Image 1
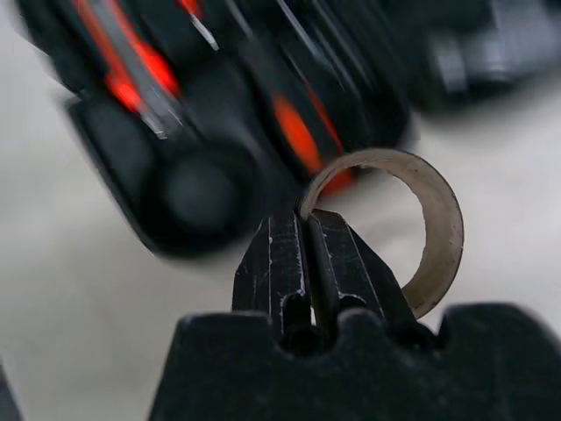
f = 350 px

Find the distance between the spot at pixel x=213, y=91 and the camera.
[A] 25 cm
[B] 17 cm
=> B
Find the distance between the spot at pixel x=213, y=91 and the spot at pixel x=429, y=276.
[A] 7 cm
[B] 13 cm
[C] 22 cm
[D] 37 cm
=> B
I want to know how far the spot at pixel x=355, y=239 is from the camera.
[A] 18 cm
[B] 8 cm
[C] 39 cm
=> B
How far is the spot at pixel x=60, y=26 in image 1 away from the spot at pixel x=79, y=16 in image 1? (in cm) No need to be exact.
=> 1 cm.
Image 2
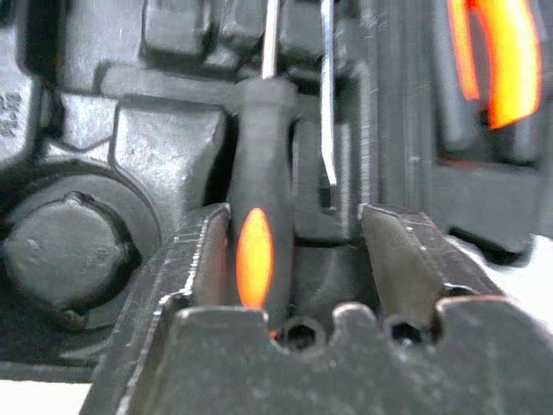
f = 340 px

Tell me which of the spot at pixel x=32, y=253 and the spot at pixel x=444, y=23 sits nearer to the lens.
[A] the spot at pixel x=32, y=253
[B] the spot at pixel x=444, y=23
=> A
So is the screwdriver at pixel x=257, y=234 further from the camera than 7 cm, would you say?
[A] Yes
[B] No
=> A
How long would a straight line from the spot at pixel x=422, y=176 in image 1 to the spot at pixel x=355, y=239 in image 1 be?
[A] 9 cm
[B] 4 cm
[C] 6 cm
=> C
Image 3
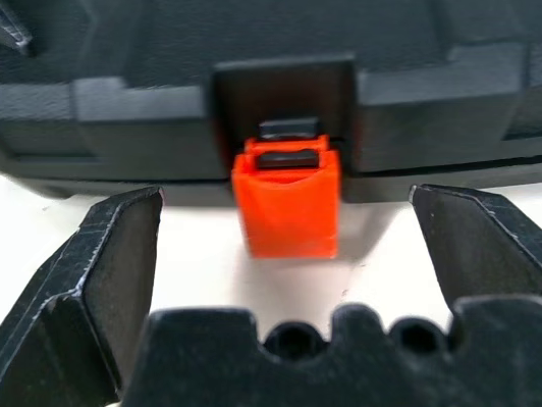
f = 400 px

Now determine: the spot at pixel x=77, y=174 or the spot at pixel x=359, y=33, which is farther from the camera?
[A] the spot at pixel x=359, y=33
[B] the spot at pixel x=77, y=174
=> B
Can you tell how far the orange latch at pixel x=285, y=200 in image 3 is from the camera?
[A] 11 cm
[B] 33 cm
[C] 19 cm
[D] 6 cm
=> A
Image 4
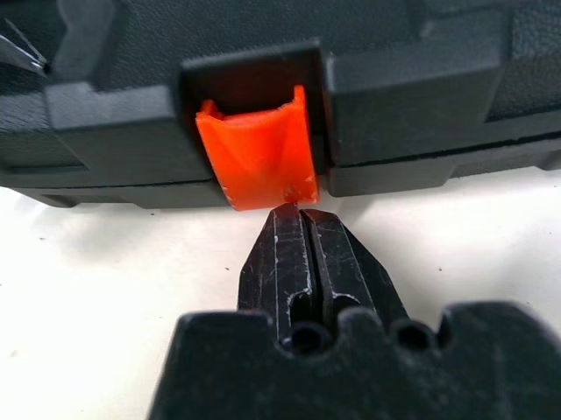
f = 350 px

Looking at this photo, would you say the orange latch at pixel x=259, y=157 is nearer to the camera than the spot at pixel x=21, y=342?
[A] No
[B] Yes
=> B
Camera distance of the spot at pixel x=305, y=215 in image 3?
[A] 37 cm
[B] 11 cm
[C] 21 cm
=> B
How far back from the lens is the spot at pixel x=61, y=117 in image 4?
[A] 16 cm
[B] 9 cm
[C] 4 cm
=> B
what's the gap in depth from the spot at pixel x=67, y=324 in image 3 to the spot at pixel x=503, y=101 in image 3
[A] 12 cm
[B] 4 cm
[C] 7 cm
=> B
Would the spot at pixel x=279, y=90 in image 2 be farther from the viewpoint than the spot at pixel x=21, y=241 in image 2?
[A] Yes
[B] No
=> A
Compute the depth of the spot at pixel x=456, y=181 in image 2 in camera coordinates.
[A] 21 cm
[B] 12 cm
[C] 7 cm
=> B
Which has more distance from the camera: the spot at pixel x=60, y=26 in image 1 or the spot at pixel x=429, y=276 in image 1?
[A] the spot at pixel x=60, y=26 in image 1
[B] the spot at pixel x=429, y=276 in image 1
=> A
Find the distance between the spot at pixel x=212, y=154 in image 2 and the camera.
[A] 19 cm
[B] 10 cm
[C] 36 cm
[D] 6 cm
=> B
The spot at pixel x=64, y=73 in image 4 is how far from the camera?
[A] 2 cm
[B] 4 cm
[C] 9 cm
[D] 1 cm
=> C
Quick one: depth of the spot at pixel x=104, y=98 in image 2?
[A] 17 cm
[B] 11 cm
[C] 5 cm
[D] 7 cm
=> B
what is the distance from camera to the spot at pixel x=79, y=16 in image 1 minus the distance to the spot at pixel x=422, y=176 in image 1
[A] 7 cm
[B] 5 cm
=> B
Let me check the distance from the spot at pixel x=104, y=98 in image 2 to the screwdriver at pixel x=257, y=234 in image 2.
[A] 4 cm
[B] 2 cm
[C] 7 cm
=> C
